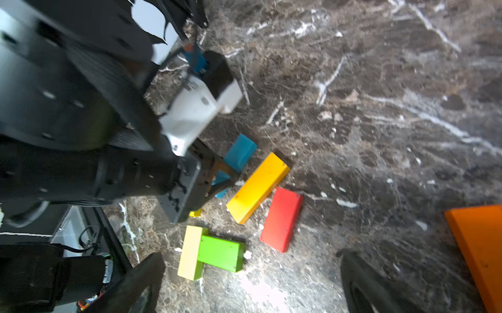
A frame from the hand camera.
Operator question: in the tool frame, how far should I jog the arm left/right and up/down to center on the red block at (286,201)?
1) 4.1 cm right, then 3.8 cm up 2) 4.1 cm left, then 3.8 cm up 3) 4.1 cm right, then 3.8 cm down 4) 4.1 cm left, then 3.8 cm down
3) 4.1 cm right, then 3.8 cm down
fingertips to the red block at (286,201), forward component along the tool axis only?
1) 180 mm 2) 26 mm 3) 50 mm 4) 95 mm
4) 95 mm
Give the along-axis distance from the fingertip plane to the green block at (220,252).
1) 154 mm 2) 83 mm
2) 83 mm
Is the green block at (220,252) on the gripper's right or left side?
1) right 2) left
2) left
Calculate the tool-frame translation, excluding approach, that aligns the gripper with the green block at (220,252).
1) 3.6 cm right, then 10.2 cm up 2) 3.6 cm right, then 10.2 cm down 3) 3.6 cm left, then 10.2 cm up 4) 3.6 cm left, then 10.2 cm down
4) 3.6 cm left, then 10.2 cm down
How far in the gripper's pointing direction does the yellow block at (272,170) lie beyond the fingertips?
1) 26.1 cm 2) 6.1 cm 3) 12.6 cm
3) 12.6 cm
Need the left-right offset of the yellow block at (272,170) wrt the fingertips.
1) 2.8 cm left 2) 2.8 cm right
2) 2.8 cm right
